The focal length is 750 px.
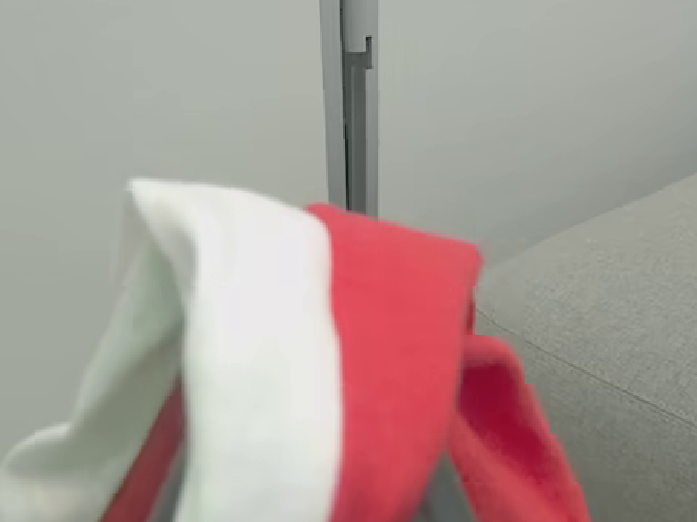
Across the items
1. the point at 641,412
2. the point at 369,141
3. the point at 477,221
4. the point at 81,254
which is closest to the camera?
the point at 641,412

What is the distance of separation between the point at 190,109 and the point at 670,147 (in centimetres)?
92.6

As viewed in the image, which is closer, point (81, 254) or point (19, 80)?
point (19, 80)

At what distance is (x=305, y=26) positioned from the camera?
0.731m

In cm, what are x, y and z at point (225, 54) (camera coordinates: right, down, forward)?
(-11.3, -19.3, 68.3)

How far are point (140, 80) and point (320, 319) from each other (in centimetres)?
61.1

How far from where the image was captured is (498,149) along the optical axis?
0.991 m

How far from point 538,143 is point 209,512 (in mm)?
1039

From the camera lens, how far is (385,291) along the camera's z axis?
8.5cm

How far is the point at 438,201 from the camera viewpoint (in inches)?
37.53

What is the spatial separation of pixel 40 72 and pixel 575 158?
78.9 centimetres

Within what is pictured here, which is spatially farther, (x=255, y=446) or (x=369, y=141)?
(x=369, y=141)

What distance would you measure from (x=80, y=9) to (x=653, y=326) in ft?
1.631

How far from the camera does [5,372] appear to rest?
0.643 metres

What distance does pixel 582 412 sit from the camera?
51.8 cm

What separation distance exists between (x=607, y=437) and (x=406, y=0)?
20.13 inches

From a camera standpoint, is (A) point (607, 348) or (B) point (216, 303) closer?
(B) point (216, 303)

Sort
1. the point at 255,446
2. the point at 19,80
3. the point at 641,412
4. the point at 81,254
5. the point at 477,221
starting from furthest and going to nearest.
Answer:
1. the point at 477,221
2. the point at 81,254
3. the point at 19,80
4. the point at 641,412
5. the point at 255,446

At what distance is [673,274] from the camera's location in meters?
0.587

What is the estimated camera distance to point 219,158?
716mm

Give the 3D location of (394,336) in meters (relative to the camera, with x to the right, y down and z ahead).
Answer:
(0.005, 0.008, 0.078)

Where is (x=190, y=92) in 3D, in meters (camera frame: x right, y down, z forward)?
(-0.143, -0.154, 0.672)

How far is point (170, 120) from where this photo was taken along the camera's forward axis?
66.9 cm
